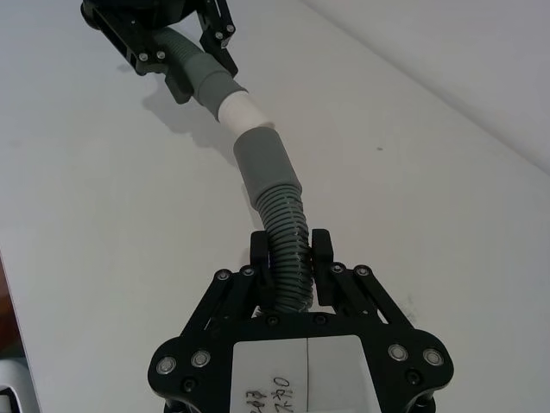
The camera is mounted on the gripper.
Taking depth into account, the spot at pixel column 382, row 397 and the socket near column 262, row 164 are 12.3 centimetres apart.
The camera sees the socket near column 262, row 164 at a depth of 18.1 centimetres.
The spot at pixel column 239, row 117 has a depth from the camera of 18.8 centimetres.
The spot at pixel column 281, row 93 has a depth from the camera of 36.2 centimetres.
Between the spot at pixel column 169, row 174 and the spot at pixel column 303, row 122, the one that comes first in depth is the spot at pixel column 169, row 174.
